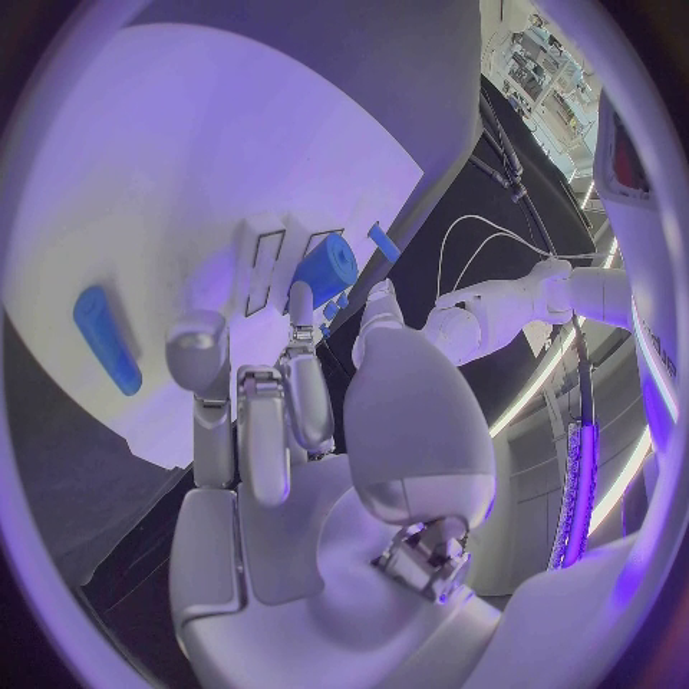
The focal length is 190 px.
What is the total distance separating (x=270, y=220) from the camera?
9.3cm

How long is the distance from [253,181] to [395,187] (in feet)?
0.61

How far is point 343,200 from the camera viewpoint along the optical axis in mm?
139

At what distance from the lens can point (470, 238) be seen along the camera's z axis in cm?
53.9

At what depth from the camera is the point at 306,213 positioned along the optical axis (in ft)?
0.38

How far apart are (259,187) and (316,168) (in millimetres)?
39

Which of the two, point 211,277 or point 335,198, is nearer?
point 211,277

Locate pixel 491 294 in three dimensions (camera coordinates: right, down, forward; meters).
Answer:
(0.278, -0.071, 0.281)

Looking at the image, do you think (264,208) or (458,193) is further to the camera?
(458,193)

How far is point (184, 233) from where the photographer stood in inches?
2.37

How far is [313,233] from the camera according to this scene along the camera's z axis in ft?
0.37

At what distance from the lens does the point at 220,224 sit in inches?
2.89

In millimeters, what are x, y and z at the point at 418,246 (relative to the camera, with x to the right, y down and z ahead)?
(291, -283, 632)

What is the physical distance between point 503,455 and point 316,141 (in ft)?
10.32

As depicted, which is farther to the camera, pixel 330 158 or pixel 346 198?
pixel 346 198

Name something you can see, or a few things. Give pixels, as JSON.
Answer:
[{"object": "blue cylinder", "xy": [325, 267]}]

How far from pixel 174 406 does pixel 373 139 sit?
0.23 metres

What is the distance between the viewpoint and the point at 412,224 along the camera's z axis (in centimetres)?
46.3
